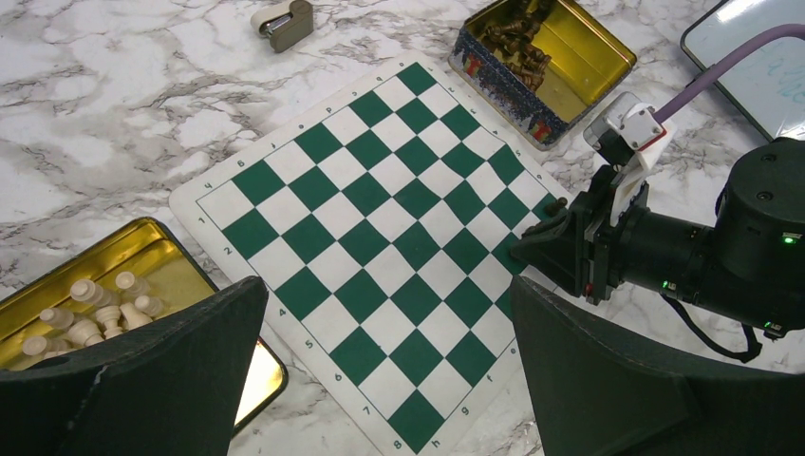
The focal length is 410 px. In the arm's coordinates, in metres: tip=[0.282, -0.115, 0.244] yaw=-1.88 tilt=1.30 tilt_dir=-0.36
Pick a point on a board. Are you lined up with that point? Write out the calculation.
Board: pixel (370, 208)
Where the gripper would land if lowered vertically: (340, 362)
Offset right in the image ~ 0.020 m
Offset up in the image ~ 0.147 m
Image right, in the arm's axes = (cos(yaw), sin(yaw)) = (cos(-1.88), sin(-1.88)) = (-0.304, -0.953)
Image up, in the arm's axes = (-sin(yaw), cos(yaw)) = (0.953, -0.304)
Move = offset right * image right + offset up * image up = 0.020 * (-0.304, -0.953) + 0.147 * (0.953, -0.304) = (0.134, -0.064) m
Target = tip + move = (0.282, -0.115) + (0.134, -0.064) = (0.416, -0.179) m
Length of the move = sqrt(0.134**2 + (-0.064)**2) = 0.148 m
Lined up (within 0.02 m)? 0.148 >= 0.02, so no
